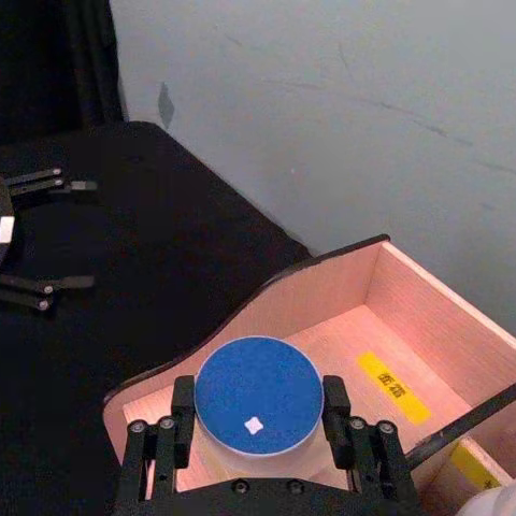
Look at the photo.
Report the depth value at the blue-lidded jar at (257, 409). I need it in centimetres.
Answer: 15.1 centimetres.
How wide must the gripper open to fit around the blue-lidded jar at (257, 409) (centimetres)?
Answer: 4.7 centimetres.
